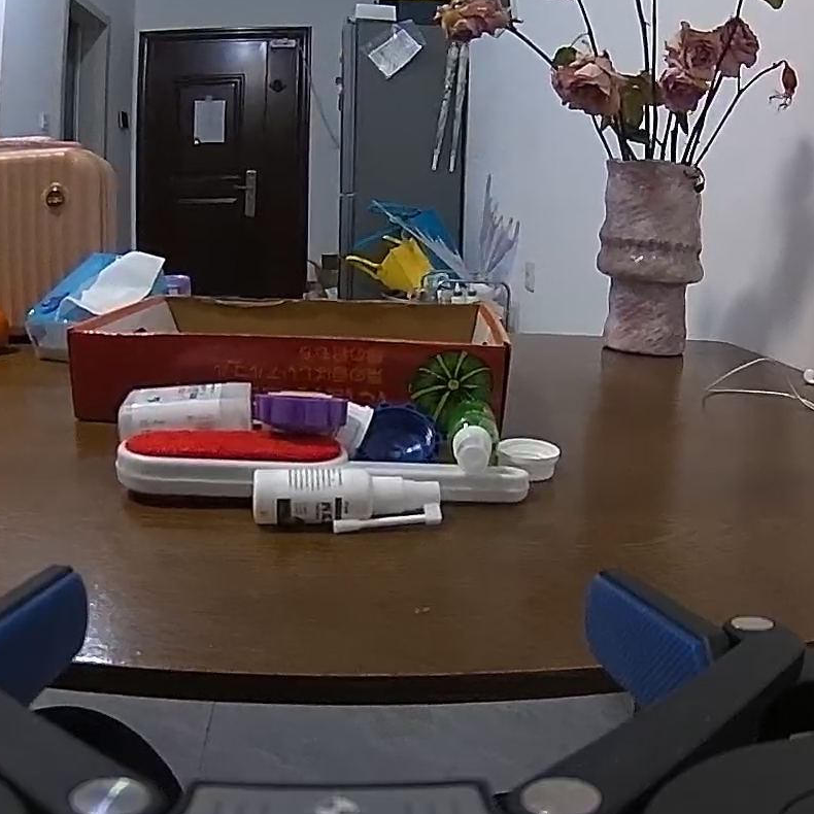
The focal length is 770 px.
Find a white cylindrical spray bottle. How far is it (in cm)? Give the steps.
Location: (328, 498)
Endpoints: (251, 502), (440, 495)
Size in pixels = √((440 − 251)² + (502 − 495)²) = 189 px
Actual size ≈ 9.8 cm
Depth = focal length × actual size ÷ size in pixels = 770 × 9.8 ÷ 189 = 39.9 cm
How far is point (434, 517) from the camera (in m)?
0.394
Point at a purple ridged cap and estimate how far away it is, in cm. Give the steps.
Location: (302, 410)
Endpoints: (255, 410), (346, 417)
Size in pixels = √((346 − 255)² + (417 − 410)²) = 91 px
Actual size ≈ 5.4 cm
Depth = focal length × actual size ÷ size in pixels = 770 × 5.4 ÷ 91 = 45.7 cm
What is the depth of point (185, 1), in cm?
469.1
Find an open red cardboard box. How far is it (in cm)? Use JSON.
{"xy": [286, 362], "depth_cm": 54.9}
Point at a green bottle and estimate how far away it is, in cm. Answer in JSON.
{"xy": [467, 420], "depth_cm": 47.7}
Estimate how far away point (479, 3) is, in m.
0.739
